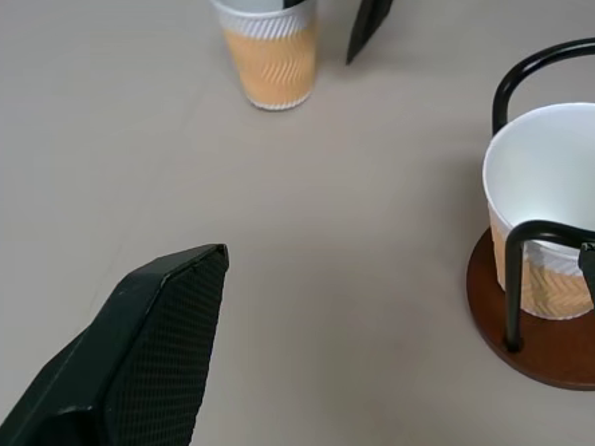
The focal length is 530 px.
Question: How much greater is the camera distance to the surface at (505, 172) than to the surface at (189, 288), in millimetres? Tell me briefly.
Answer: Along the optical axis, the surface at (505, 172) is offset behind the surface at (189, 288) by 133mm.

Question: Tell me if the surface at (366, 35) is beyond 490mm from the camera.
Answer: nope

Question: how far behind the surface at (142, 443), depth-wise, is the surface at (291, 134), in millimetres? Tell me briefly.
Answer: With the surface at (142, 443) set to zero depth, the surface at (291, 134) sits at 318mm.

